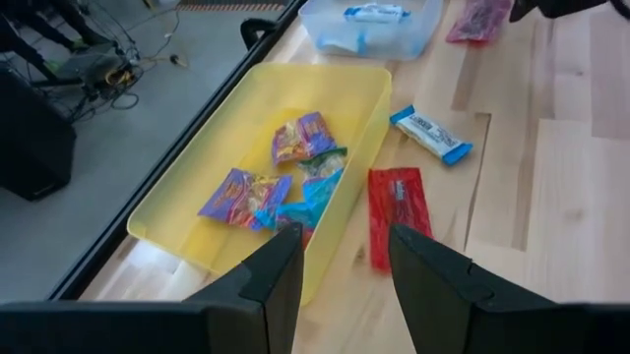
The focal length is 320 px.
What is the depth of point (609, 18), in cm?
38.3
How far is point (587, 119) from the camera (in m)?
0.31
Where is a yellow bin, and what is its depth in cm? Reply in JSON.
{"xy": [281, 91], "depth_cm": 42.4}
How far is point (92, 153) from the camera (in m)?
2.08
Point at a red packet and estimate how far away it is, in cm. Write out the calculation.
Location: (395, 185)
Edges: (370, 220), (428, 219)
Span in pixels = sqrt((428 - 370)^2 + (220 - 219)^2) = 58 px
Real span ≈ 5.2 cm
Depth = focal length * real span / span in pixels = 320 * 5.2 / 58 = 28.7 cm
